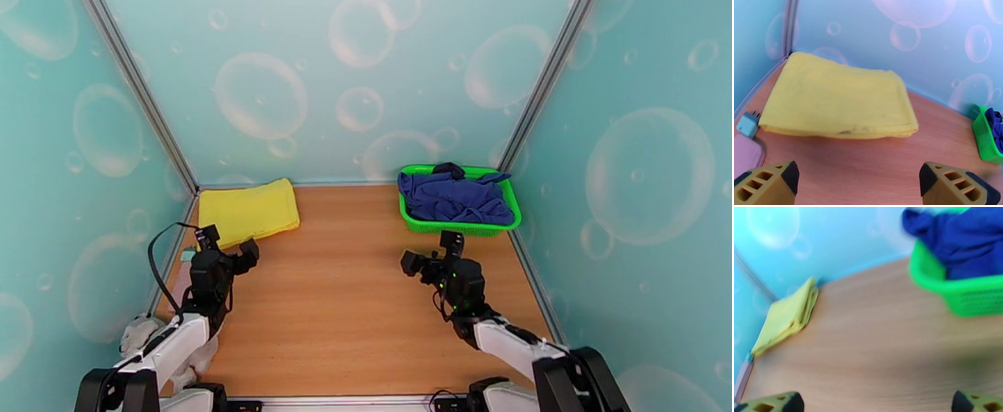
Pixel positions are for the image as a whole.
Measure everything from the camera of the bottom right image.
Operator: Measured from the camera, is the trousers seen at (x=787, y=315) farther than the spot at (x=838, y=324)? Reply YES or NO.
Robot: YES.
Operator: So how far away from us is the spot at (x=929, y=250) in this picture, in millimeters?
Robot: About 249 mm from the camera.
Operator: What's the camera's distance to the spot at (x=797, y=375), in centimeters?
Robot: Around 34.7 cm.
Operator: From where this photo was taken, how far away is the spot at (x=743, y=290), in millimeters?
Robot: 685 mm, roughly.
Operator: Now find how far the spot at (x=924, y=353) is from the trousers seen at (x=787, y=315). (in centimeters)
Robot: Approximately 44.2 cm.
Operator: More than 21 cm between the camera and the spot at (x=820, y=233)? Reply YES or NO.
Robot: YES.
